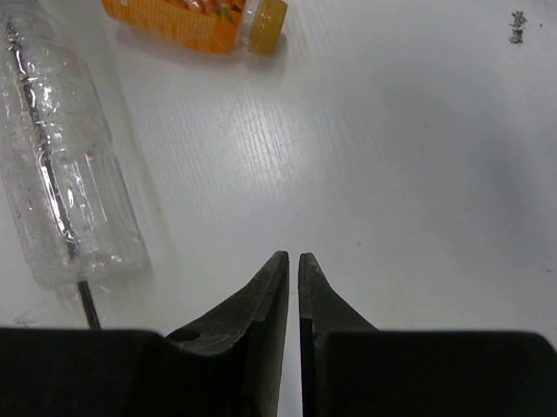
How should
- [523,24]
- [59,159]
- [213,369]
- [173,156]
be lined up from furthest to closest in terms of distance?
[523,24] → [173,156] → [59,159] → [213,369]

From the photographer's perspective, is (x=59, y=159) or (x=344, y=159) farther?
(x=344, y=159)

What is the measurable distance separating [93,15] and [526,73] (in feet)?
1.134

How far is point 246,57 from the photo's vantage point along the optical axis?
314mm

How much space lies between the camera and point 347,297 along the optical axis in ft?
0.998

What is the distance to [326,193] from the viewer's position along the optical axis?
1.014 feet

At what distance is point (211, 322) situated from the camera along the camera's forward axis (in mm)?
84

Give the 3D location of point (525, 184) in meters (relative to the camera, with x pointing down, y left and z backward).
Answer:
(-0.020, -0.202, -0.318)

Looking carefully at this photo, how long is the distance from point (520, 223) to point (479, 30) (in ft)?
0.534

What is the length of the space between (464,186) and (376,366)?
0.319 m

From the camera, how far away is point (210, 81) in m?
0.311

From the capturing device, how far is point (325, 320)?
0.273ft

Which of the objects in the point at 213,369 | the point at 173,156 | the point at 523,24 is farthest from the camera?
the point at 523,24

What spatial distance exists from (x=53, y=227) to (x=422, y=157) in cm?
26.1

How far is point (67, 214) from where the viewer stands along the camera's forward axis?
259mm

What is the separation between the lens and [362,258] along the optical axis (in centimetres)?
30.7

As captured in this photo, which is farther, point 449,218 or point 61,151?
point 449,218

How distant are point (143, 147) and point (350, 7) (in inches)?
7.65

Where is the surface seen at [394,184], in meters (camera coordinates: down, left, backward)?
(-0.019, -0.090, -0.312)

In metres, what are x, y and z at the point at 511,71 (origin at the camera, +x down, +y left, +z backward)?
(-0.115, -0.194, -0.325)

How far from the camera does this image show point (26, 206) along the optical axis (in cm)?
25.8

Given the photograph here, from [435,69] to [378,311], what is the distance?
199 millimetres

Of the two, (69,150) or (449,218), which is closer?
(69,150)
